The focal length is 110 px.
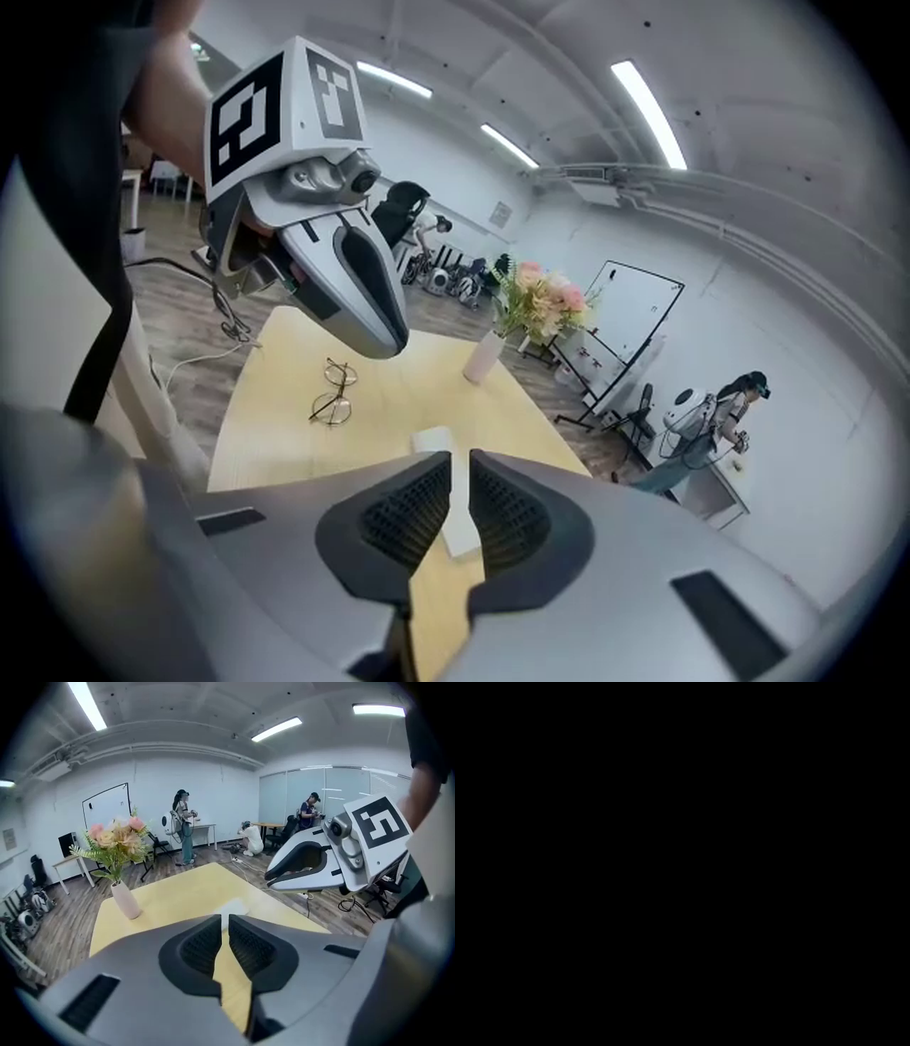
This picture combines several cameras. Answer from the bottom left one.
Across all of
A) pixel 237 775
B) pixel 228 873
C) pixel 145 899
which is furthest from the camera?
pixel 237 775

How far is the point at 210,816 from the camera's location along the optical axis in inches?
122.60

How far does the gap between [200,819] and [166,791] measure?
121.8 centimetres

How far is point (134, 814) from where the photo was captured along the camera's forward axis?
0.25 meters

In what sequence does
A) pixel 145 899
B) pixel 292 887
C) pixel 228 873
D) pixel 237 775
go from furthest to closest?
pixel 237 775, pixel 228 873, pixel 145 899, pixel 292 887

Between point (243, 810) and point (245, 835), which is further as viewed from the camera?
point (243, 810)

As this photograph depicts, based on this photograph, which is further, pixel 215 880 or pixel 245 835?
pixel 245 835

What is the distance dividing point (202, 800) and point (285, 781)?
2549 mm

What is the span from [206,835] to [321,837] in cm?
327.8

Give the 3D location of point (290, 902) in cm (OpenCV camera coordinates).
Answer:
(85.0, 54.0, 125.6)

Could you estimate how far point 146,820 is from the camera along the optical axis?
232.6 cm

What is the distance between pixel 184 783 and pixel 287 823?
118.58 inches

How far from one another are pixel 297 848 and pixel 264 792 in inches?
164.71

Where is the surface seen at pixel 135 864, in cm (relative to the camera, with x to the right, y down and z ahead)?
(-235.9, 7.9, 232.8)

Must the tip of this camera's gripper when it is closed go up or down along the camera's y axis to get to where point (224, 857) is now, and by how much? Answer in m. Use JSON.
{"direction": "up", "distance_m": 0.170}

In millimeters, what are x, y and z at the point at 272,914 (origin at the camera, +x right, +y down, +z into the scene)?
(143, 161, 299)

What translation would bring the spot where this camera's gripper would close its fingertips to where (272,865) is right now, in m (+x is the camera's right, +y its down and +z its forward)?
(0.066, -0.047, 0.053)

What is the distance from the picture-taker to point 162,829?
8.591ft

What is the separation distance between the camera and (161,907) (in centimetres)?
32.8

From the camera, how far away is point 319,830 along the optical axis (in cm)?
13.2

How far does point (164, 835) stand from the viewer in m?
2.70

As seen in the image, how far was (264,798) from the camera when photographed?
3.37m

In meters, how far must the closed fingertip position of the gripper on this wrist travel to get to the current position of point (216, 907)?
0.25

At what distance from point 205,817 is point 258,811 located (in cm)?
210.5

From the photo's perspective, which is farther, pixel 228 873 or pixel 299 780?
pixel 299 780

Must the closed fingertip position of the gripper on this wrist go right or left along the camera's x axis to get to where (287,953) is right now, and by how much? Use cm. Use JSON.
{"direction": "right", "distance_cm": 2.6}

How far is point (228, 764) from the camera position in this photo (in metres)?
2.75
